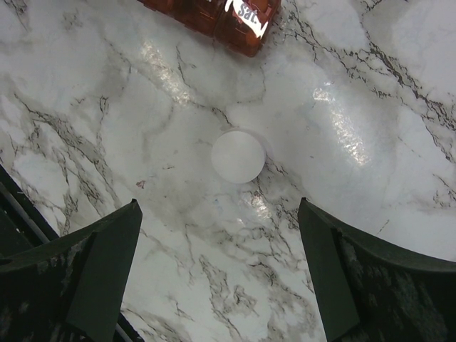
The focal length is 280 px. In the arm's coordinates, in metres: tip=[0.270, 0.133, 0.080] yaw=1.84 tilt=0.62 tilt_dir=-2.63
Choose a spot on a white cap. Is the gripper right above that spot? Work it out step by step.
White cap: at (238, 153)
Spot straight below the gripper: (234, 178)
Gap right in the picture ~ 0.003 m
Gap up in the picture ~ 0.018 m
Picture right, in the arm's axes = (cos(yaw), sin(yaw)) = (cos(1.84), sin(1.84)) = (-0.266, 0.964)
Picture up, in the arm's axes = (-sin(yaw), cos(yaw)) = (-0.964, -0.266)
Move = gap right * picture right + gap up * picture up = 0.003 * (-0.266, 0.964) + 0.018 * (-0.964, -0.266) = (-0.018, -0.002) m
Goal = tip + move = (0.270, 0.133) + (-0.018, -0.002) = (0.252, 0.131) m
Distance to move = sqrt((-0.018)**2 + (-0.002)**2) = 0.018 m
Lined up (within 0.02 m)? 0.018 < 0.02, so yes
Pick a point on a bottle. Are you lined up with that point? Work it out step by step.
Bottle: at (239, 24)
Spot straight below the gripper: (234, 178)
Gap right in the picture ~ 0.006 m
Gap up in the picture ~ 0.098 m
Picture right, in the arm's axes = (cos(yaw), sin(yaw)) = (cos(1.84), sin(1.84)) = (-0.266, 0.964)
Picture up, in the arm's axes = (-sin(yaw), cos(yaw)) = (-0.964, -0.266)
Move = gap right * picture right + gap up * picture up = 0.006 * (-0.266, 0.964) + 0.098 * (-0.964, -0.266) = (-0.096, -0.020) m
Goal = tip + move = (0.270, 0.133) + (-0.096, -0.020) = (0.174, 0.113) m
Distance to move = sqrt((-0.096)**2 + (-0.020)**2) = 0.098 m
Lined up (within 0.02 m)? 0.098 >= 0.02, so no
